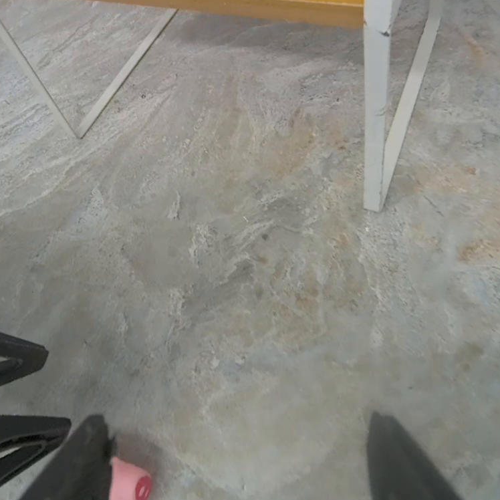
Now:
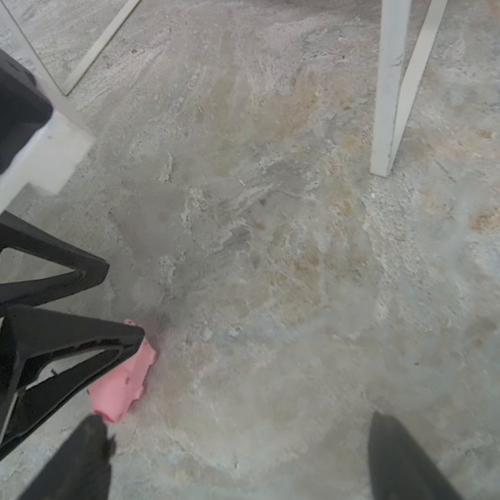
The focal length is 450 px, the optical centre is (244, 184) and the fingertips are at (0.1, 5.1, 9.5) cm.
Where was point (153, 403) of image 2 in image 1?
[164, 429]
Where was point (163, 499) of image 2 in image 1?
out of view
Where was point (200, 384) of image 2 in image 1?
[208, 410]
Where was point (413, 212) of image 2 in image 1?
[404, 244]
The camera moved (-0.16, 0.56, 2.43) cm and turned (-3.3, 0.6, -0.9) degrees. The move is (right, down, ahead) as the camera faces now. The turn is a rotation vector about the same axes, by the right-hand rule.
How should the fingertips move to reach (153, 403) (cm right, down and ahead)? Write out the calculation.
Same point in image 1: (164, 429)
Lens distortion: small
With the camera's turn undone = (164, 429) rotated by (3.3, -0.6, 0.9) degrees = (158, 396)
Shift in y = 396 − 403 = -7 px, too small to triangulate
Depth by eye ≈ 25.4 cm
Right of the camera ≈ -5.1 cm
Down from the camera ≈ 11.6 cm
From the fingertips = (right, down, depth) − fingertips = (-5.1, 11.6, 25.4) − (0.1, 5.1, 9.5) = (-5.2, 6.5, 15.9) cm
Would the fingertips close on that exact spot? no
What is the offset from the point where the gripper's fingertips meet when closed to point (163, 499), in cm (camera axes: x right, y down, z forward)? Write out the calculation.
Same point in image 1: out of view, so can't triangulate
Depth by eye ≈ 23.0 cm
Right of the camera ≈ -4.1 cm
Down from the camera ≈ 15.1 cm
From the fingertips = (right, down, depth) − fingertips = (-4.1, 15.1, 23.0) − (0.1, 5.1, 9.5) = (-4.2, 10.0, 13.5) cm
Would the fingertips close on that exact spot? no
